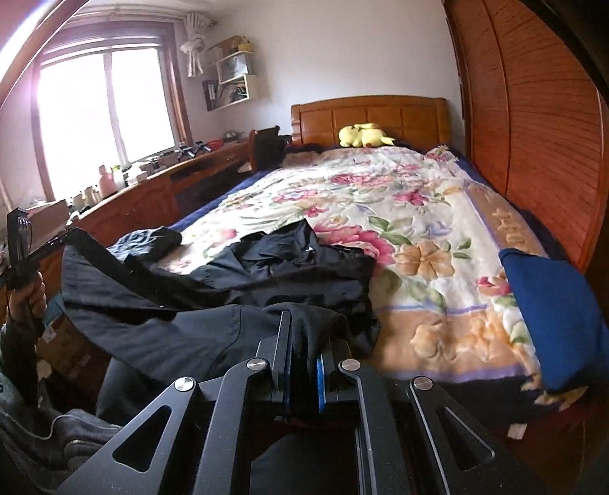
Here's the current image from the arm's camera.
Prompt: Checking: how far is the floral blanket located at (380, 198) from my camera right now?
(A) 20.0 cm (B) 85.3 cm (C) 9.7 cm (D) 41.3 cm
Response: (B)

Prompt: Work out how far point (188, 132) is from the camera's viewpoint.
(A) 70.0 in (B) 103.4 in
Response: (A)

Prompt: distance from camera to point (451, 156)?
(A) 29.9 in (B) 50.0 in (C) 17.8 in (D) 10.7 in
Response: (B)

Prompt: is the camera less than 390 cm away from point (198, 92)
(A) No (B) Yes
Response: (B)

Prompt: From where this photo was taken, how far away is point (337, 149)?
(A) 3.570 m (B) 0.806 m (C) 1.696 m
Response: (C)

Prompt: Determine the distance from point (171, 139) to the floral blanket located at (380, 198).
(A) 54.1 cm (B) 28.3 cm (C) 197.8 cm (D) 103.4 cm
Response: (C)

